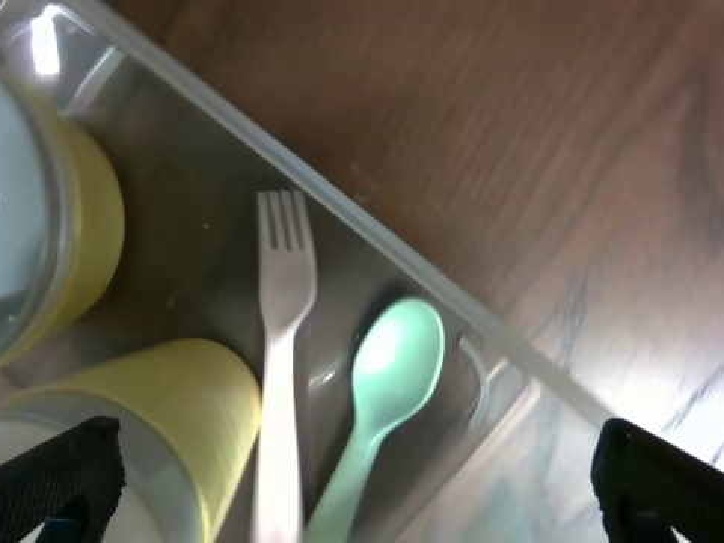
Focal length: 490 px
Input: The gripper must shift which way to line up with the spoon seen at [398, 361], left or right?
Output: right
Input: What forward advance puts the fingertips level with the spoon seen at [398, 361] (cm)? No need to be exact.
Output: 9 centimeters
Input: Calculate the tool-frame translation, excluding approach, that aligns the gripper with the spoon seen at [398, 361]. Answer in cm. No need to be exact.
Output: right 2 centimeters; down 5 centimeters
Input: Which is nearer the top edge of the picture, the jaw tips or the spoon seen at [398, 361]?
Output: the spoon seen at [398, 361]
